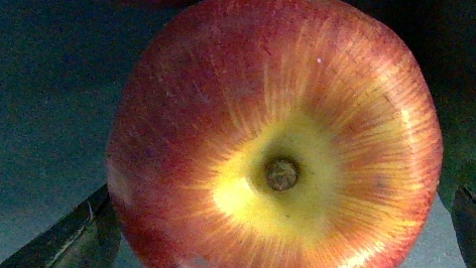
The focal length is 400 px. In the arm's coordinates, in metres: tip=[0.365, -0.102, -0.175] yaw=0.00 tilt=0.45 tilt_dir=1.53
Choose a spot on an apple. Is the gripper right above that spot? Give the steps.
Apple: at (274, 160)
Spot straight below the gripper: (286, 198)
Gap right in the picture ~ -0.005 m
Gap up in the picture ~ 0.014 m
Picture right, in the arm's axes = (cos(yaw), sin(yaw)) = (cos(0.00), sin(0.00)) = (1.000, 0.000)
Picture up, in the arm's axes = (-sin(yaw), cos(yaw)) = (0.000, 1.000)
Move = gap right * picture right + gap up * picture up = -0.005 * (1.000, 0.000) + 0.014 * (0.000, 1.000) = (-0.005, 0.014) m
Goal = tip + move = (0.365, -0.102) + (-0.005, 0.014) = (0.360, -0.088) m
Length of the move = sqrt((-0.005)**2 + 0.014**2) = 0.015 m
Lined up (within 0.02 m)? 0.015 < 0.02, so yes
